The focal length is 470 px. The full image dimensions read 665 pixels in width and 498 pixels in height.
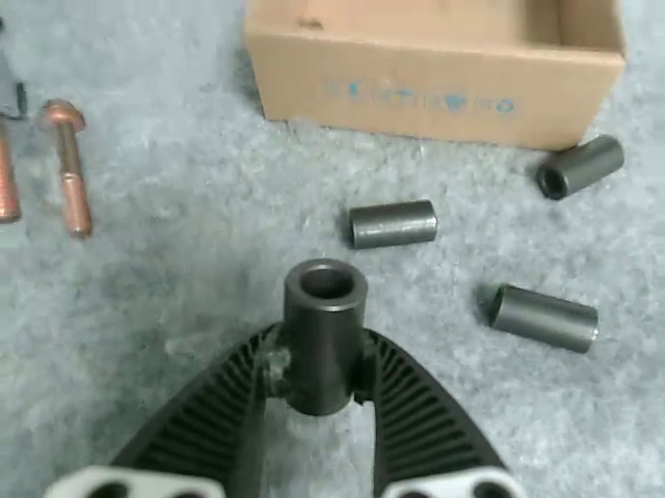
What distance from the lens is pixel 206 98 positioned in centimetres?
25.0

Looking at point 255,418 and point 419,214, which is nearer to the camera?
point 255,418

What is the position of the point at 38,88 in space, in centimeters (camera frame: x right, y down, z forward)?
(-16.5, -8.7, 25.4)

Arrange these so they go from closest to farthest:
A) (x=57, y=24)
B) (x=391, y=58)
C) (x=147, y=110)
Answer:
1. (x=391, y=58)
2. (x=147, y=110)
3. (x=57, y=24)

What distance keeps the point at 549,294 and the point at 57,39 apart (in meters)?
0.30

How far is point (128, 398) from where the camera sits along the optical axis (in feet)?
0.56

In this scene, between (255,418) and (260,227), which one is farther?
(260,227)

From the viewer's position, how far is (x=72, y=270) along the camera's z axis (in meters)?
0.20

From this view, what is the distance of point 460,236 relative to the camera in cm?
20.5

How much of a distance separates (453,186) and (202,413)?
6.45 inches

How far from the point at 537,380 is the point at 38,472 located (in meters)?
0.18

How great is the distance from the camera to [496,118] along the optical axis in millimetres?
213

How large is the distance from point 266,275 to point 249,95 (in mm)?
110

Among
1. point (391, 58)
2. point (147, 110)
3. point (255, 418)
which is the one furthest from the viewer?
point (147, 110)

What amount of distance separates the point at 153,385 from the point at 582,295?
0.557 ft

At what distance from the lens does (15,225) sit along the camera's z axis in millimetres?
209

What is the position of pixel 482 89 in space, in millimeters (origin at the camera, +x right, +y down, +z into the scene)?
(60, -68, 201)

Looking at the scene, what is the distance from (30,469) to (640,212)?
261 millimetres

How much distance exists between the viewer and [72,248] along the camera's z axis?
0.20 metres

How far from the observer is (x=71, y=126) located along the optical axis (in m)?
0.23

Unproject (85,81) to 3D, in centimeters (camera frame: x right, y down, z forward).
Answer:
(-14.0, -9.2, 25.7)

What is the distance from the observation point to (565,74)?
0.19m

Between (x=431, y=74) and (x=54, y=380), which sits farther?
(x=431, y=74)
